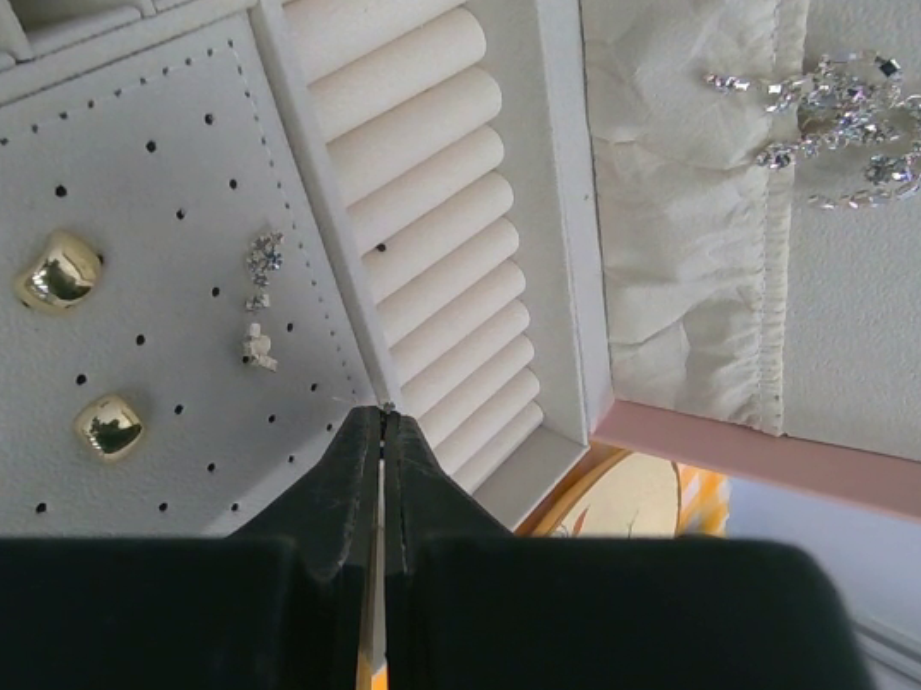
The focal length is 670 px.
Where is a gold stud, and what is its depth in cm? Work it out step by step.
Location: (65, 273)
Edges: (36, 309), (84, 245)
Span in pixels = sqrt((84 - 36)^2 + (309 - 245)^2) = 80 px
Real span: about 1.2 cm
Distance from the camera = focal length * real span / span in pixels = 670 * 1.2 / 80 = 10.1 cm
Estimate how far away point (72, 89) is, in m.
0.097
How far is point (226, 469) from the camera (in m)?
0.138
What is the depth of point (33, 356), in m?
0.104
